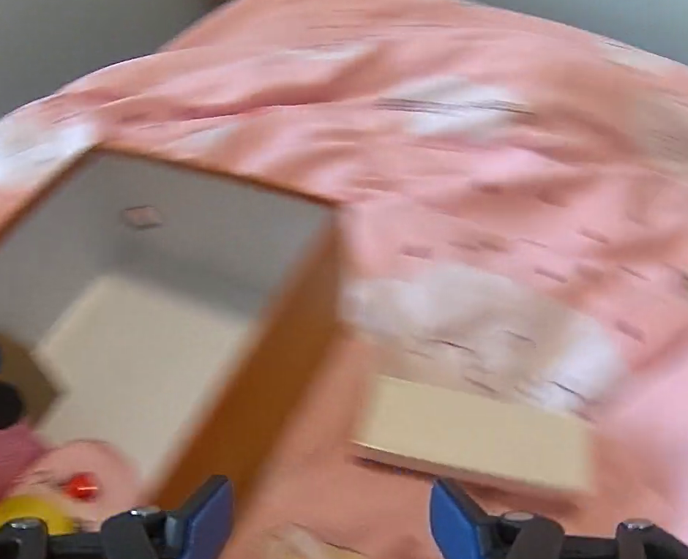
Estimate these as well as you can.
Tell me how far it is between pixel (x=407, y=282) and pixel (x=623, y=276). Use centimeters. 19.2 cm
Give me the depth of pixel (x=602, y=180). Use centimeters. 52.2 cm
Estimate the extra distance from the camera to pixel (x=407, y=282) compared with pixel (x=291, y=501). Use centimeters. 11.6 cm
